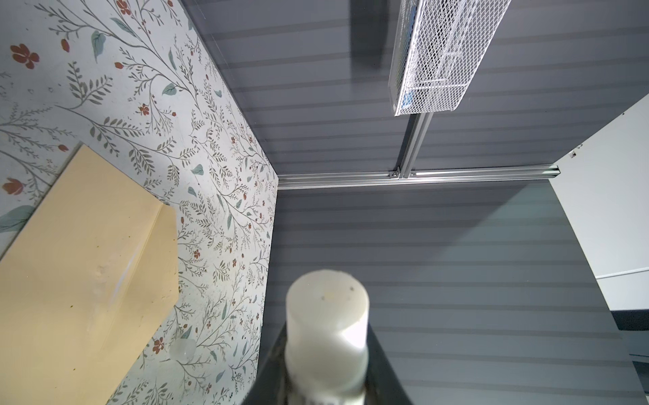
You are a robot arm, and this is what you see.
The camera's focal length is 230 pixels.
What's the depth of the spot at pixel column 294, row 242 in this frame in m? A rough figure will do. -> 0.77 m.
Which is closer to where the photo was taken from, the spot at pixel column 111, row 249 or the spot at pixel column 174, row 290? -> The spot at pixel column 111, row 249.
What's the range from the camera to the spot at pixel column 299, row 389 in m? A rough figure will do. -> 0.07 m.
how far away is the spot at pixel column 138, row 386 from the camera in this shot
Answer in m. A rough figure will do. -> 0.27 m.
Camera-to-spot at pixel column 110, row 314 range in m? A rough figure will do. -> 0.24 m.
